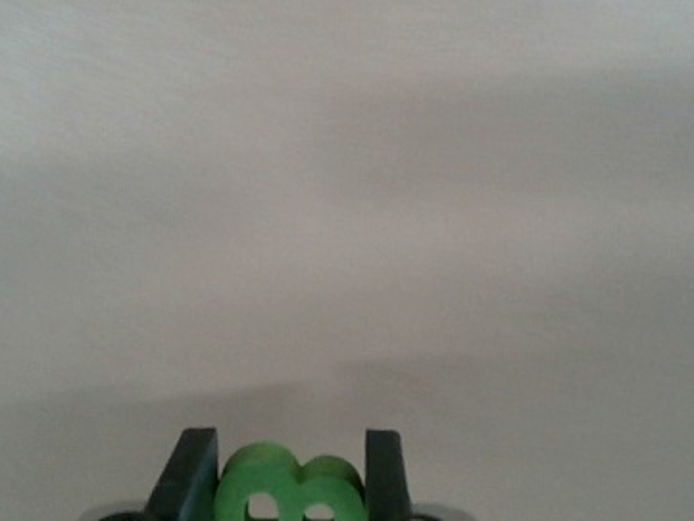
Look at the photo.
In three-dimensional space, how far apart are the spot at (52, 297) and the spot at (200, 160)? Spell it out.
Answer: Six centimetres.
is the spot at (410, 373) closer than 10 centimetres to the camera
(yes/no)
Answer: No.
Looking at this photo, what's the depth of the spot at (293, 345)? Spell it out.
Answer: Twenty-one centimetres.
